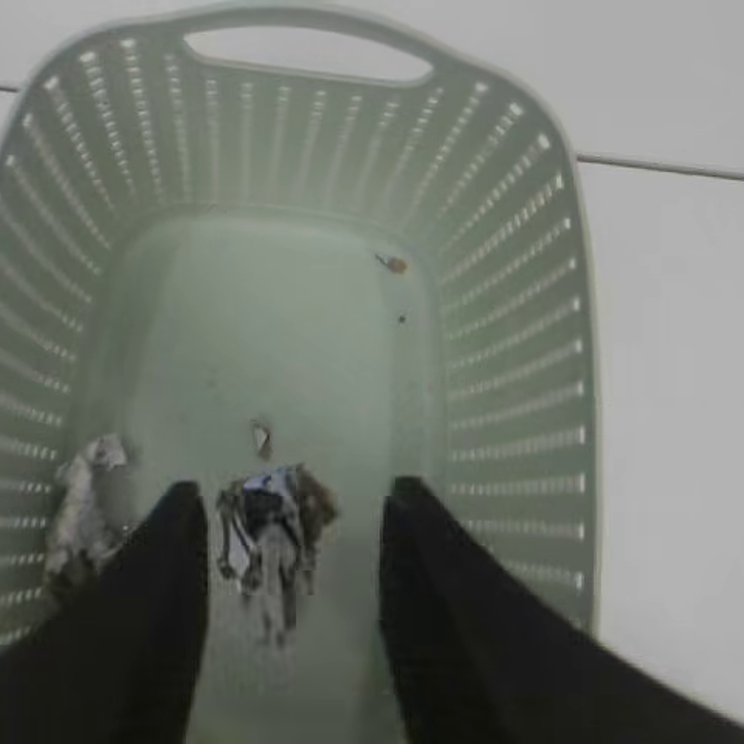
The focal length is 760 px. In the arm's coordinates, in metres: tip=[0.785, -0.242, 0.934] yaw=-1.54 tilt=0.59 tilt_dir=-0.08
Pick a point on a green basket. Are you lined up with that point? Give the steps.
Green basket: pixel (506, 326)
Going straight down, the gripper lands at: (256, 482)
Gap right in the image ≈ 0.074 m
Gap up in the image ≈ 0.047 m
Image right, in the arm's axes = (cos(yaw), sin(yaw)) = (cos(-1.54), sin(-1.54)) = (0.031, -1.000)
Image up, in the arm's axes = (-sin(yaw), cos(yaw)) = (1.000, 0.031)
Move = gap right × image right + gap up × image up = 0.074 × (0.031, -1.000) + 0.047 × (1.000, 0.031) = (0.049, -0.073) m
Target = tip + move = (0.785, -0.242) + (0.049, -0.073) = (0.834, -0.315) m
Distance to move = √(0.049² + (-0.073)²) = 0.088 m
Lined up (within 0.02 m)? 0.088 ≥ 0.02, so no
